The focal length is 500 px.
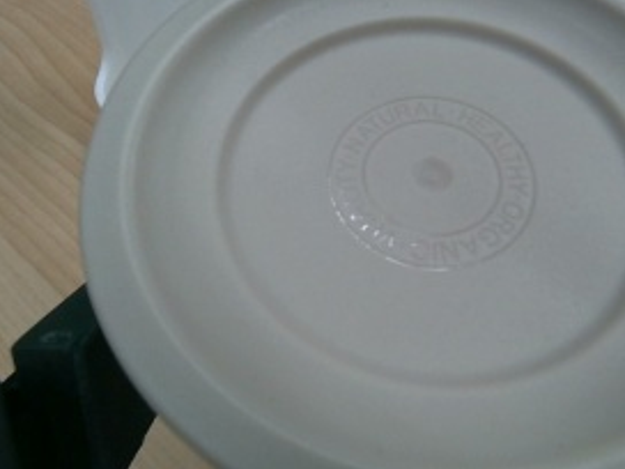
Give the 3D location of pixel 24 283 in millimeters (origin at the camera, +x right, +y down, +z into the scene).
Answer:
(-116, 20, 212)

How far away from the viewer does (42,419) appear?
0.070m

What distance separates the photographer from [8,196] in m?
0.239

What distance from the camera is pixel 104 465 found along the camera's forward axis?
7.3 centimetres

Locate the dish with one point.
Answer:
(435,221)

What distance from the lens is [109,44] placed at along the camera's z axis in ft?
0.665

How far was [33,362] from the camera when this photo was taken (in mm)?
67

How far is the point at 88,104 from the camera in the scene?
274 mm

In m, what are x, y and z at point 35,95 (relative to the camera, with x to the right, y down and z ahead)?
(-0.146, -0.074, 0.278)

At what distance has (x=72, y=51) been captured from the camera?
0.980 ft

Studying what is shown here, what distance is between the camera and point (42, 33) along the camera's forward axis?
31.0cm
